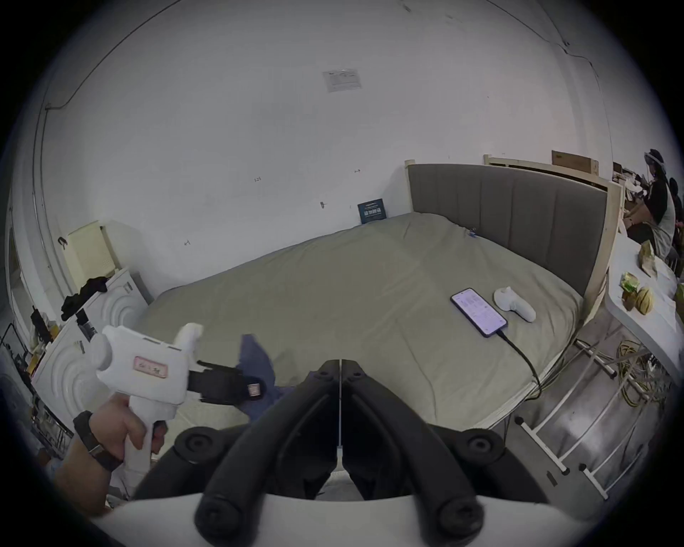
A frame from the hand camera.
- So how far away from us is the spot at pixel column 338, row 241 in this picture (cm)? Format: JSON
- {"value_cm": 107.9}
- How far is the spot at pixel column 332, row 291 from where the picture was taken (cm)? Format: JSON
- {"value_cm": 67.5}
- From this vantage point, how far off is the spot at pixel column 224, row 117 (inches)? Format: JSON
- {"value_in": 33.2}
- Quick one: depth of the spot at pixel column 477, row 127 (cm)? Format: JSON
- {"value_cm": 111.6}
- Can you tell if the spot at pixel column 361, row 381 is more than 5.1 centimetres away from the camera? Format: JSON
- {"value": true}
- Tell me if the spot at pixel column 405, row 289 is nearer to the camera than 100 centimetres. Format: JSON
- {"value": true}
